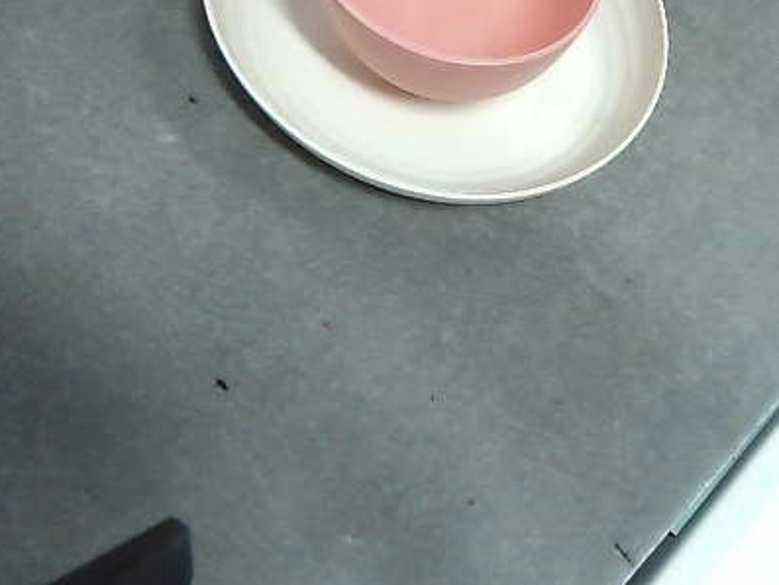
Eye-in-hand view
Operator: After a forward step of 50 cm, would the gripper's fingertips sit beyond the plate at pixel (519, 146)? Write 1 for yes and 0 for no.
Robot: 1
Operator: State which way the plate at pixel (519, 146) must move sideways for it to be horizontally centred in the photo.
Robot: left
